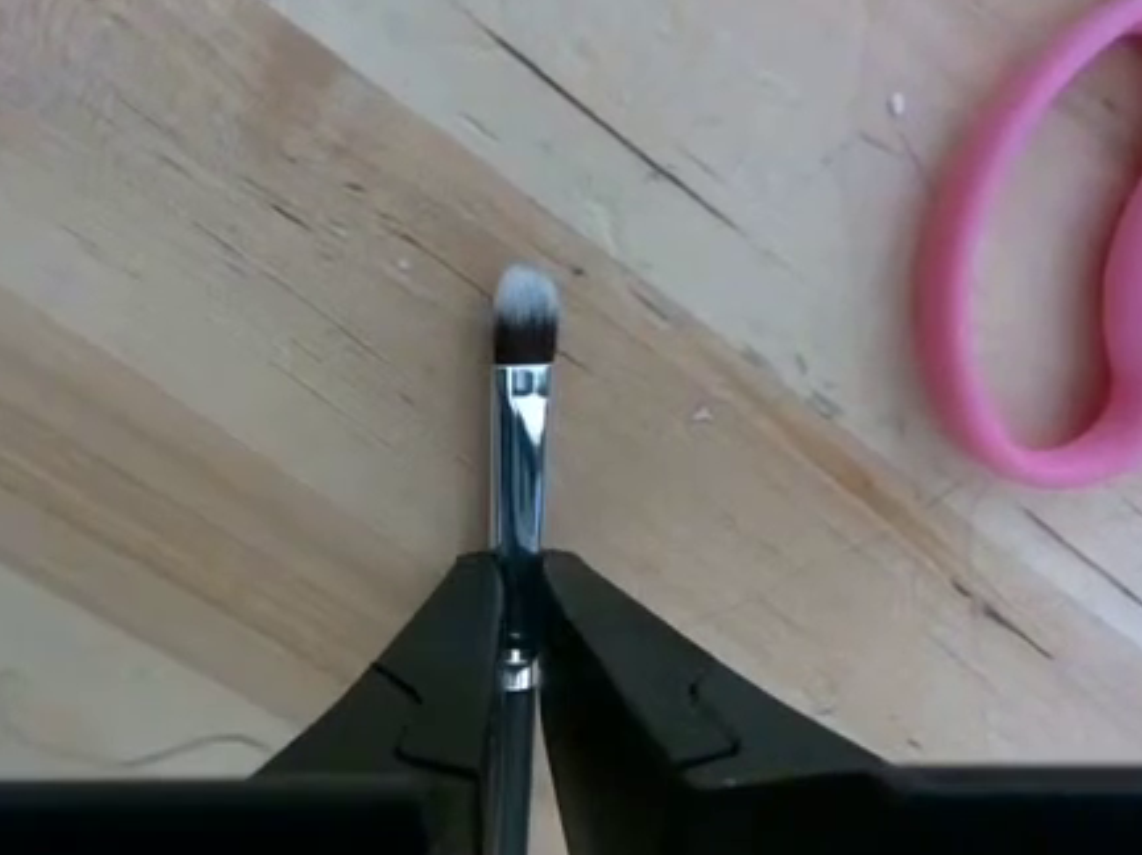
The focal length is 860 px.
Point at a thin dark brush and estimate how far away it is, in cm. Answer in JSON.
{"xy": [528, 302], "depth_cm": 9.5}
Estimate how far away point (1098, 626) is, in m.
0.104
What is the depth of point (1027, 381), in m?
0.093
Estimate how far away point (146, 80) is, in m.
0.091
